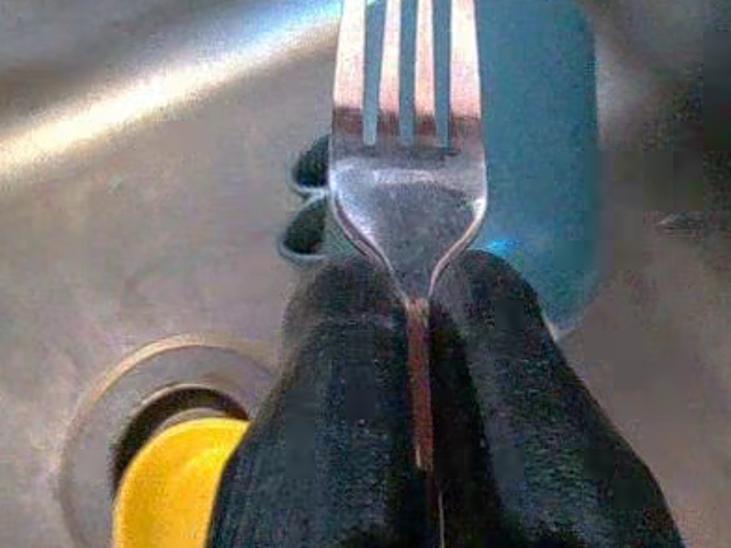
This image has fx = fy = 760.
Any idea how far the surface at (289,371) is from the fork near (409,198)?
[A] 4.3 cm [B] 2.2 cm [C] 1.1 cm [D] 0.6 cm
[A] 4.3 cm
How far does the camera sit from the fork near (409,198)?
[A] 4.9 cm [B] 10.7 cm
[B] 10.7 cm
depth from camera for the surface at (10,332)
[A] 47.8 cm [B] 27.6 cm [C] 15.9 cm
[B] 27.6 cm
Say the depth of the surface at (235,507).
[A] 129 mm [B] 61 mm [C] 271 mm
[B] 61 mm
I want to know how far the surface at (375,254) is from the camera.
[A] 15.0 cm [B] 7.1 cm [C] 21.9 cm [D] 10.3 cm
[D] 10.3 cm
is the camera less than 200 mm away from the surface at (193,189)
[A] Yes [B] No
[B] No
